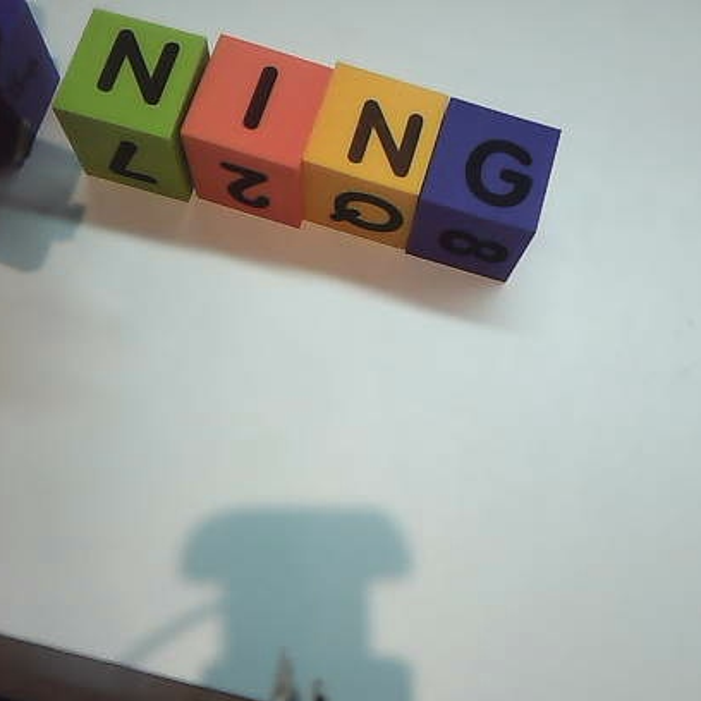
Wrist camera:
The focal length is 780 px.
- Jaw opening for the blue block @ <483, 189>? Answer in meters. Tell me briefly.
- For the blue block @ <483, 189>, the width is 0.049 meters.
- How much length does the blue block @ <483, 189> have? Answer in meters. Tell me briefly.
- The actual length of the blue block @ <483, 189> is close to 0.070 meters.
- The red-orange cube @ <248, 128>: how wide? Answer in meters. Tell me briefly.
- A grasp on the red-orange cube @ <248, 128> requires a jaw opening of about 0.050 meters.
- What size is the red-orange cube @ <248, 128> along its longest edge? Answer in meters. Tell me briefly.
- Lengthwise, the red-orange cube @ <248, 128> comes in at around 0.071 meters.
- How far is the red-orange cube @ <248, 128> from where the picture was taken? Answer in meters. Tell me briefly.
- The estimated depth of the red-orange cube @ <248, 128> from the camera is 0.327 meters.
